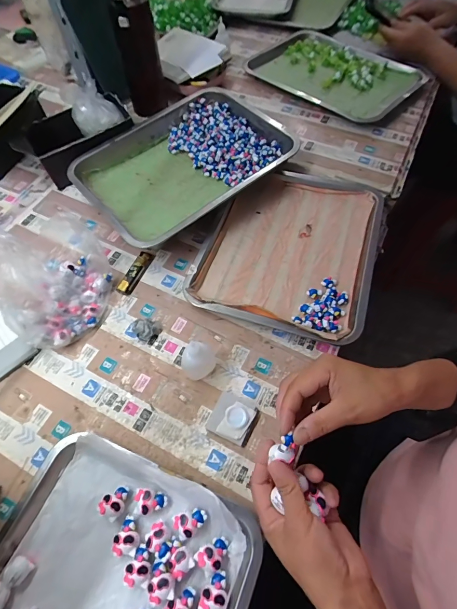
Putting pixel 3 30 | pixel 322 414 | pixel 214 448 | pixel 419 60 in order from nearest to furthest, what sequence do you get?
pixel 322 414, pixel 214 448, pixel 419 60, pixel 3 30

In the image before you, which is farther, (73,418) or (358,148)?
(358,148)

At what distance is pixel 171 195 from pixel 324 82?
0.406m

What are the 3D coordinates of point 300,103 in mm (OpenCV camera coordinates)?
(142, -397, 662)

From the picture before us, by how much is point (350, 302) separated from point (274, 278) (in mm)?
117

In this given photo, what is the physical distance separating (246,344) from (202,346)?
8.6cm

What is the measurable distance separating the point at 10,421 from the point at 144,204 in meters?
0.385

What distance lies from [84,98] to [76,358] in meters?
0.429

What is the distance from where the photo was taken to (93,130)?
579mm

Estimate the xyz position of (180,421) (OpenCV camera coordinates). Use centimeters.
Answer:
(-6.1, 14.8, 42.3)

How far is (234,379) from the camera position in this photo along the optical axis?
447 millimetres

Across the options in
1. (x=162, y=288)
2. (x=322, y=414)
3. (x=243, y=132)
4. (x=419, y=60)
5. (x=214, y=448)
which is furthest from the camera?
(x=419, y=60)

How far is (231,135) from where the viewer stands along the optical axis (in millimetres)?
601

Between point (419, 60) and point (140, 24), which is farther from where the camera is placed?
point (419, 60)

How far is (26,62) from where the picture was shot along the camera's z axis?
781mm

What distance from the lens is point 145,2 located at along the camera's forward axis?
0.535 m

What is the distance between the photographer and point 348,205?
56.6 cm

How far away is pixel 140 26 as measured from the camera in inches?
21.57

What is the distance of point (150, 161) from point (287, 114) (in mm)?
283

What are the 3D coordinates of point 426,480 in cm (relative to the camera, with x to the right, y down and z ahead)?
(22.5, 20.0, 38.1)

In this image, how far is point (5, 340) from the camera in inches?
18.85

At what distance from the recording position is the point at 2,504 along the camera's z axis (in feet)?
1.238

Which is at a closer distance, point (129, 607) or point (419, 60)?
point (129, 607)
